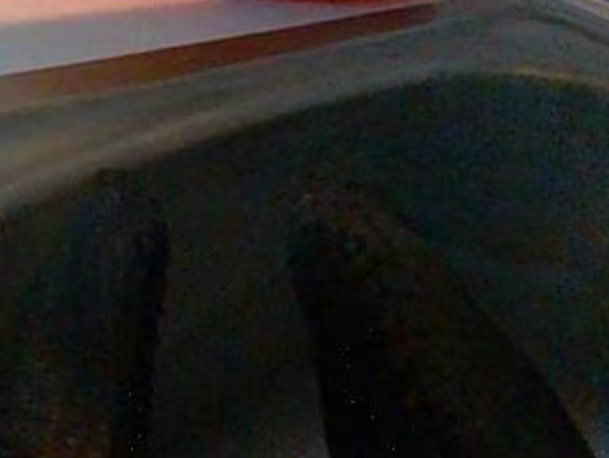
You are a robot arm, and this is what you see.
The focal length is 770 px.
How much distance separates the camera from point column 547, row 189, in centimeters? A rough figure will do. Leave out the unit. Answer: 32
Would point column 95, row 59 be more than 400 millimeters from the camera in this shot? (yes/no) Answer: No.
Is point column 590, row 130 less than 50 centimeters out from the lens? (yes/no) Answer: Yes.
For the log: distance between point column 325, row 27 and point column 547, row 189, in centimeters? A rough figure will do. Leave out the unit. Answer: 11
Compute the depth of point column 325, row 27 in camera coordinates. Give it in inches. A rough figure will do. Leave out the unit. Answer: 11
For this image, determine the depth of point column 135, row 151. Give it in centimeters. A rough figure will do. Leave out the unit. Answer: 18
